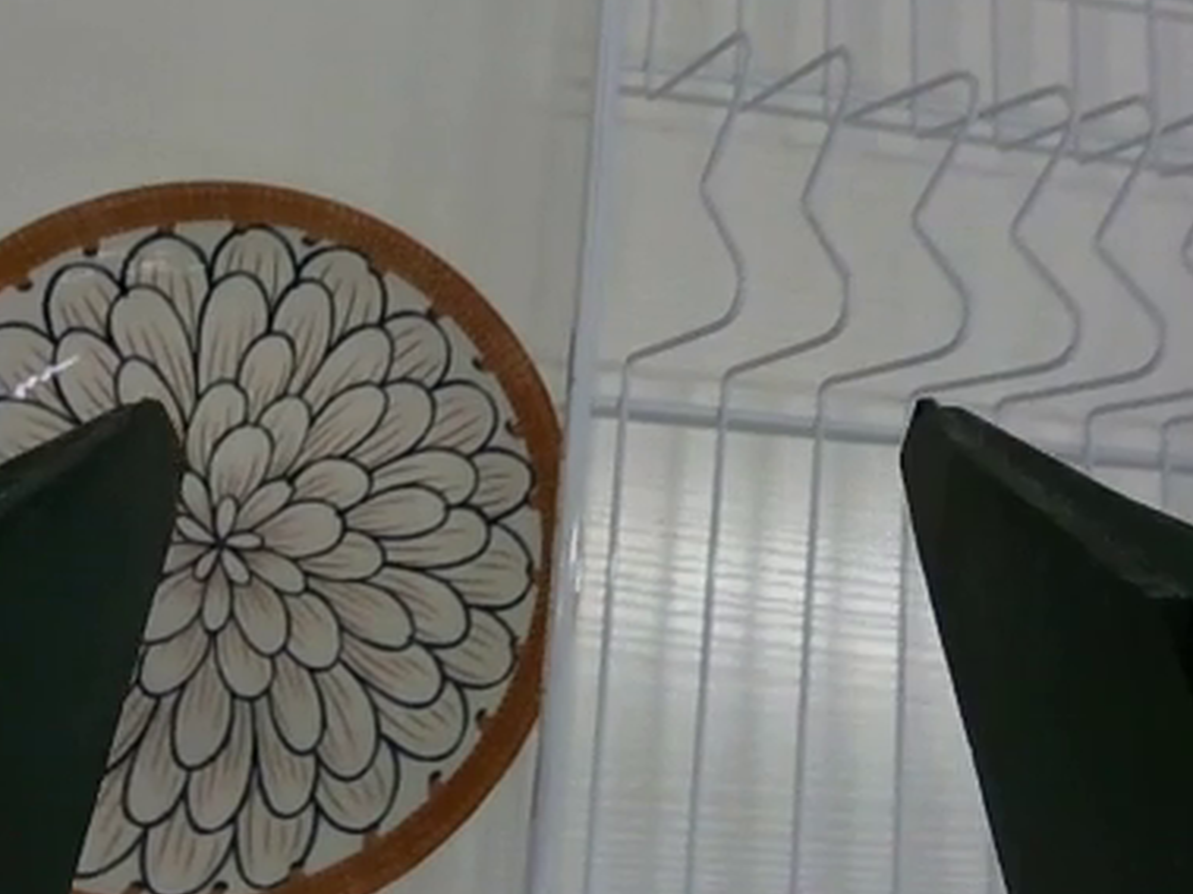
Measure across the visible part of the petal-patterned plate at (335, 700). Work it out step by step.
Actual size ≈ 20.4 cm
Edges: (22, 230), (430, 847)
Size in pixels = √((430 - 22)² + (847 - 230)²) = 740 px
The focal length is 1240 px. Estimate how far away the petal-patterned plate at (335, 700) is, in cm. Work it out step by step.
Depth = focal length · actual size / size in pixels = 1240 · 20.4 / 740 = 34.2 cm
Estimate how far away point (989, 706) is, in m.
0.118
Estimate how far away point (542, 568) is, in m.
0.357
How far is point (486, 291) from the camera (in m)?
0.397
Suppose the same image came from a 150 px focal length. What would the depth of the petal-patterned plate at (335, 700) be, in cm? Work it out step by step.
Depth = focal length · actual size / size in pixels = 150 · 20.4 / 740 = 4.1 cm
